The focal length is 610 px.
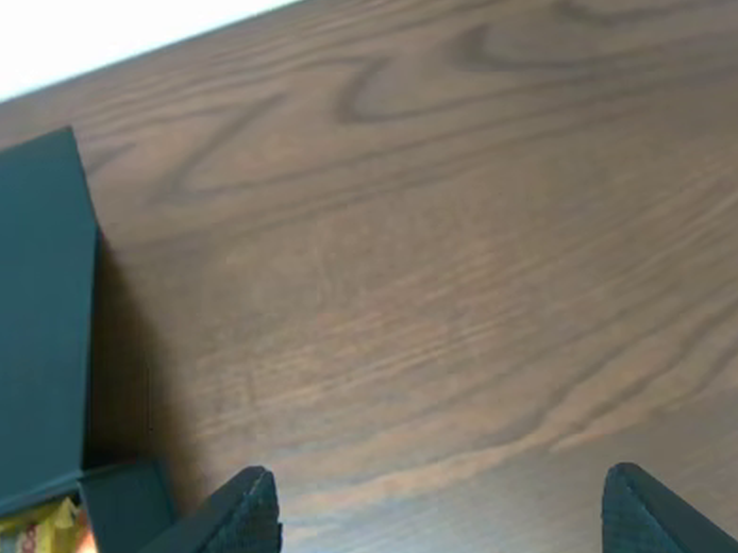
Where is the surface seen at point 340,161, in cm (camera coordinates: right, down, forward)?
(-1.8, -7.8, 42.4)

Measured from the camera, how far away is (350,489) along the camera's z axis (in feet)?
1.258

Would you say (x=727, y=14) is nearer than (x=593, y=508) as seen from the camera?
No

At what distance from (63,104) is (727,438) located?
0.503 metres

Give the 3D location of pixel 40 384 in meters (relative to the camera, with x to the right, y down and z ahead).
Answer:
(-0.184, 0.061, 0.364)

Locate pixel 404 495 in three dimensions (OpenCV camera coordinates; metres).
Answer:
(0.023, 0.136, 0.378)

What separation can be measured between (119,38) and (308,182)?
17.6 cm

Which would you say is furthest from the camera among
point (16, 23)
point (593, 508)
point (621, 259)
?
point (16, 23)

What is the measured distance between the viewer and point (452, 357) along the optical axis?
0.389 metres

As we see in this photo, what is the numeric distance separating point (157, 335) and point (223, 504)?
0.362m

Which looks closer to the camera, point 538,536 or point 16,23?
point 538,536

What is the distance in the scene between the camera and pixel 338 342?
1.318 feet

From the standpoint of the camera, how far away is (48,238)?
1.445 feet

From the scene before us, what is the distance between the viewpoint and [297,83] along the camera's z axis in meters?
0.440

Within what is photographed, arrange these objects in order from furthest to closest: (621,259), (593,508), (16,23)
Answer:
1. (16,23)
2. (621,259)
3. (593,508)

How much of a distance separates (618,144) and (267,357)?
0.273m

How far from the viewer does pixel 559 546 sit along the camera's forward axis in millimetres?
358

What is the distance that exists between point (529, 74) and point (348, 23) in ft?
0.439

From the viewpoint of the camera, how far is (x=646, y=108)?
399mm

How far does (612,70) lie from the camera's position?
0.408 metres

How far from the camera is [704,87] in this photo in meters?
0.396

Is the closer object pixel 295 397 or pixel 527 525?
pixel 527 525

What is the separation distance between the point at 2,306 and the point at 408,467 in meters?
0.278
